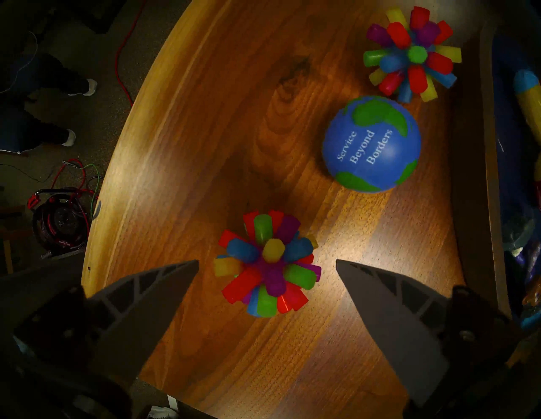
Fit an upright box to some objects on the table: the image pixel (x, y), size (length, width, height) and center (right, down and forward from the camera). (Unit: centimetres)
- blue globe ball: [372, 144]; [5.5, 5.3, 6.4]; [6.3, -3.9, 13.9] cm
- colorful spiky ball: [270, 268]; [6.7, 6.2, 7.2]; [0.1, 3.4, 14.6] cm

